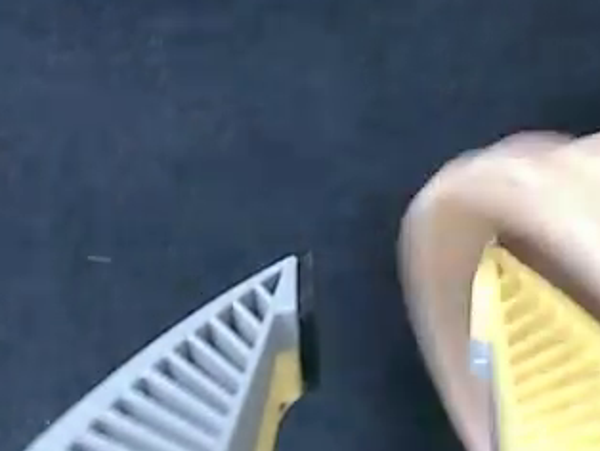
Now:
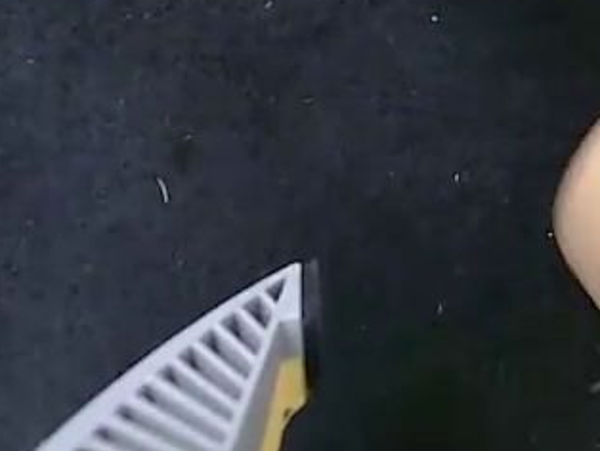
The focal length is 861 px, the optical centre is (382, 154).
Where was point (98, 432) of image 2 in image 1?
on the gripper
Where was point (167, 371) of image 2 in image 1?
on the gripper
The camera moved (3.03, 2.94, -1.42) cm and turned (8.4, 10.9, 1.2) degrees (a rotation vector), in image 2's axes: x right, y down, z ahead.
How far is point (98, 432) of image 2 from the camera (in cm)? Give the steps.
Same point in image 1: it moves with the camera, so can't triangulate
Estimated depth ≈ 9.6 cm
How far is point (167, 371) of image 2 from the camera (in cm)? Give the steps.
Same point in image 1: it moves with the camera, so can't triangulate
Estimated depth ≈ 10.6 cm
